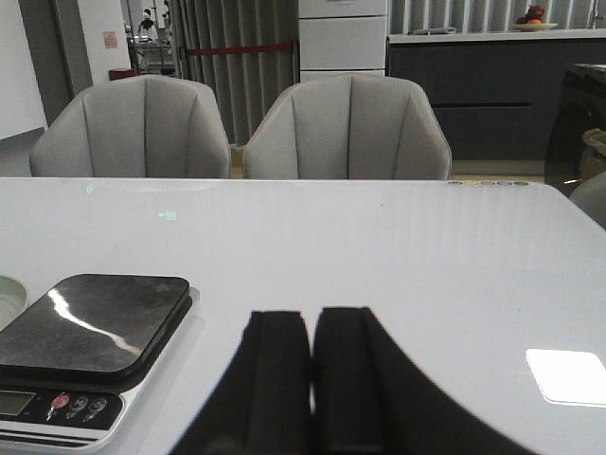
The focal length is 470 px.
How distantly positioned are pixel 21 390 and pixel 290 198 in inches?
20.02

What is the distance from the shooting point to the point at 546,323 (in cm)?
44.7

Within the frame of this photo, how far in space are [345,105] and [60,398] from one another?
3.133 ft

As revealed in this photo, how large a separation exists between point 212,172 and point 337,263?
61.4cm

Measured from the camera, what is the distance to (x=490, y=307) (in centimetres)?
47.5

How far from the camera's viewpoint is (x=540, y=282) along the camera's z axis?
516 millimetres

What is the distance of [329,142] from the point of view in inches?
45.49

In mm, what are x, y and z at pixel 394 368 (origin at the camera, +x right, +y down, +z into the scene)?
(19, 31, 96)

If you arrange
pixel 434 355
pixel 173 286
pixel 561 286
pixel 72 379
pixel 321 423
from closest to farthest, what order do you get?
pixel 321 423, pixel 72 379, pixel 434 355, pixel 173 286, pixel 561 286

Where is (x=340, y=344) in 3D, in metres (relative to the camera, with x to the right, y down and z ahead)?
(0.009, 0.030, 0.110)

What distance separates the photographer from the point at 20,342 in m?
0.384

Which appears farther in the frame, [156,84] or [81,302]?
[156,84]

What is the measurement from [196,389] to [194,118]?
879 mm

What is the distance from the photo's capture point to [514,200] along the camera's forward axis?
74.8cm

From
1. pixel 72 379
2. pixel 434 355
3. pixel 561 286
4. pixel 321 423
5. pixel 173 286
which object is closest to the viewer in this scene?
pixel 321 423

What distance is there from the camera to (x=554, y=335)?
431 millimetres

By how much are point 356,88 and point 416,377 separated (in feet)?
3.670

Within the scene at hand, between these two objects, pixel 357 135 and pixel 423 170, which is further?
pixel 357 135

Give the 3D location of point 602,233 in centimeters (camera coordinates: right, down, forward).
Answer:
(40.3, 2.3, 62.7)

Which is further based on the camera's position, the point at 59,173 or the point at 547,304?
the point at 59,173

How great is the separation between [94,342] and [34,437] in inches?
3.21

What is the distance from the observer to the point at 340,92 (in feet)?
3.795

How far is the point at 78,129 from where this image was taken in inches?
45.87
